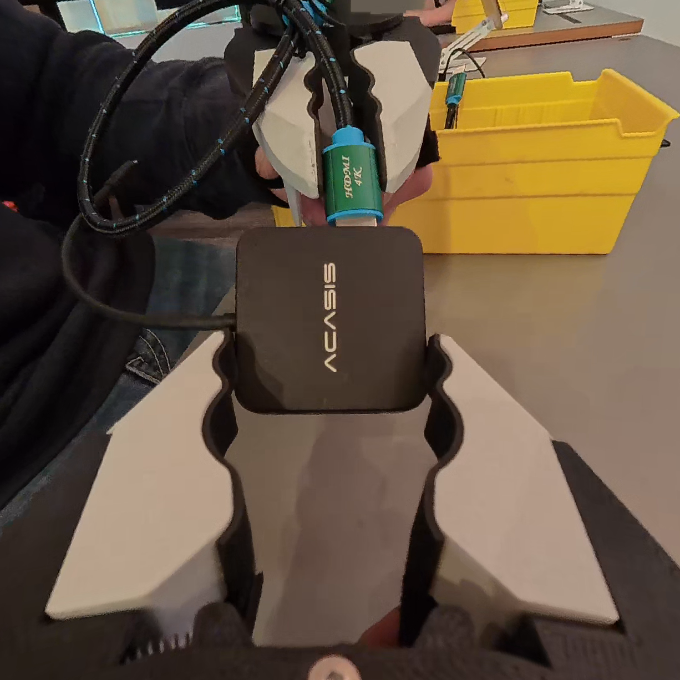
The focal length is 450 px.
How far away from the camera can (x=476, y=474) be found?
80 millimetres

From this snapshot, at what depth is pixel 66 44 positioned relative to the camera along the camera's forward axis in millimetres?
351

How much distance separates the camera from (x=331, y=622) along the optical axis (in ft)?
0.540

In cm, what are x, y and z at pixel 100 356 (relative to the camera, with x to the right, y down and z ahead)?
(-17.1, 1.3, 31.6)

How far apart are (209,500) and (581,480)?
0.066m

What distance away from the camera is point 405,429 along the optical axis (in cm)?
24.4

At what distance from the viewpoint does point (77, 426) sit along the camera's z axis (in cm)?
28.8

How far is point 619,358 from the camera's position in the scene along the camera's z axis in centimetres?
27.5

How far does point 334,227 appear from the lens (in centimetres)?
15.1

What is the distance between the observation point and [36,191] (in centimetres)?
39.1

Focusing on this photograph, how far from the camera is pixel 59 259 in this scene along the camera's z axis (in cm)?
33.2

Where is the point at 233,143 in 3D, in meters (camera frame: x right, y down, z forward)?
(-0.038, -0.068, 0.164)

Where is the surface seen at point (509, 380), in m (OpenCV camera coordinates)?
(0.101, 0.026, 0.268)
